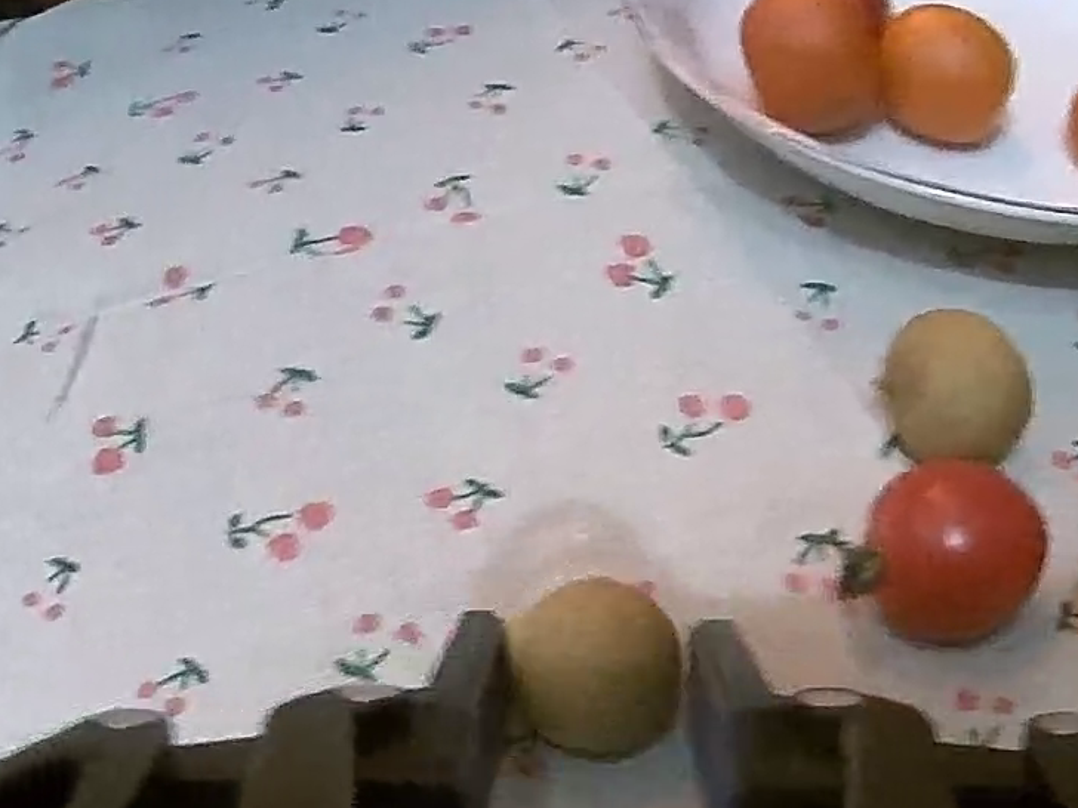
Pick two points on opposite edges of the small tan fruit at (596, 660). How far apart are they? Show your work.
Actual size ≈ 2.6 cm
Edges: (582, 580), (614, 759)
Size in pixels = sqrt((614 - 582)^2 + (759 - 580)^2) = 182 px
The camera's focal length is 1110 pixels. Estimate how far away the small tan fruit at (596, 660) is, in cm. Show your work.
Depth = focal length * actual size / size in pixels = 1110 * 2.6 / 182 = 15.9 cm
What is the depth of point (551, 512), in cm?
18.7
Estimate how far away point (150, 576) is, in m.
0.177
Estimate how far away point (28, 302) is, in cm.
22.3
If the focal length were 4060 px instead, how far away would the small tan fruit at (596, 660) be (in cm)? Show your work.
Depth = focal length * actual size / size in pixels = 4060 * 2.6 / 182 = 58.0 cm
